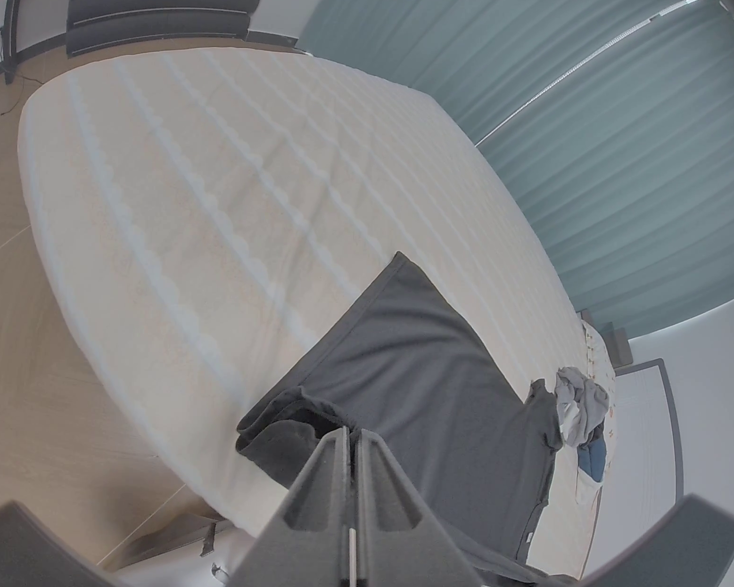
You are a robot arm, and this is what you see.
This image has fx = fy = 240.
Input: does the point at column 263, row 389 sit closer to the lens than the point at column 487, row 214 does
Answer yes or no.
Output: Yes.
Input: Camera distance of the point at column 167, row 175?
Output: Approximately 185 mm.
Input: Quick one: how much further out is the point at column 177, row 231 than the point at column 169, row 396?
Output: The gap is 43 mm.
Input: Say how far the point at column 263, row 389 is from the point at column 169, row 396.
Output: 74 mm or so.
